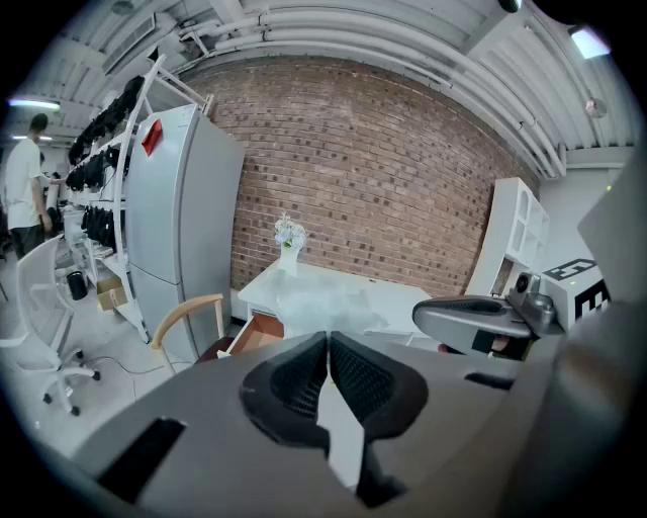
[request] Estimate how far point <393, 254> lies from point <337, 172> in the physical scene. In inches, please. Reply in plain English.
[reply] A string stretched from point <337, 172> to point <393, 254> would measure 29.6 in.
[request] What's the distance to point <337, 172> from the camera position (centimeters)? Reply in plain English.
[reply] Point <337, 172> is at a depth of 100.1 cm.
